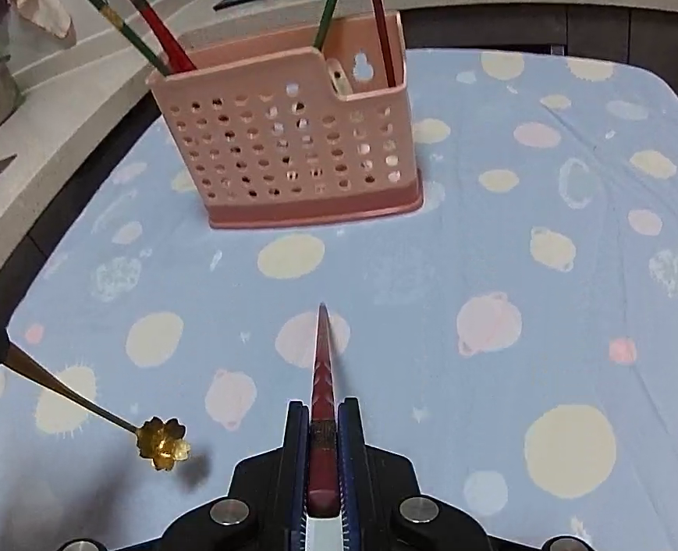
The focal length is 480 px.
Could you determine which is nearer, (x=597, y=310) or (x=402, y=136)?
(x=597, y=310)

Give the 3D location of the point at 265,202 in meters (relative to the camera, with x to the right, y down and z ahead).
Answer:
(-0.058, -0.059, 0.382)

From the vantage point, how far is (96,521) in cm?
24.0

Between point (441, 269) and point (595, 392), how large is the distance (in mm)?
133

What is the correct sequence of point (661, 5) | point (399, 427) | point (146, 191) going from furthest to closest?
point (661, 5), point (146, 191), point (399, 427)

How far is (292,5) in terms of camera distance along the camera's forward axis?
2.400ft

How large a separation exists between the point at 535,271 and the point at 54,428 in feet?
1.171

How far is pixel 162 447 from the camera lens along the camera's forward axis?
0.207 meters

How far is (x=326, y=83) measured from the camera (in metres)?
0.301

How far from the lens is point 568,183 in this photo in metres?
0.362

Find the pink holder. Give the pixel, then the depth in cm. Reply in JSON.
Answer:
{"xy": [290, 140], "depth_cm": 33.6}

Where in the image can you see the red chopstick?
(322, 389)

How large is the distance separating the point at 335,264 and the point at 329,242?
0.026m

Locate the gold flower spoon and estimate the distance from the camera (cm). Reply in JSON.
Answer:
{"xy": [163, 438], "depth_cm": 21.0}

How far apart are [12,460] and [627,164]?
0.558 m

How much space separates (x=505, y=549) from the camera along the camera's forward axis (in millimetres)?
69

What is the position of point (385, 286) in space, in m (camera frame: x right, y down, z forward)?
(0.031, 0.008, 0.325)

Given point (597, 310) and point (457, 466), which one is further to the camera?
point (597, 310)

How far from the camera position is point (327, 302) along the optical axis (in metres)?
0.327

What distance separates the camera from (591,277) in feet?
0.963
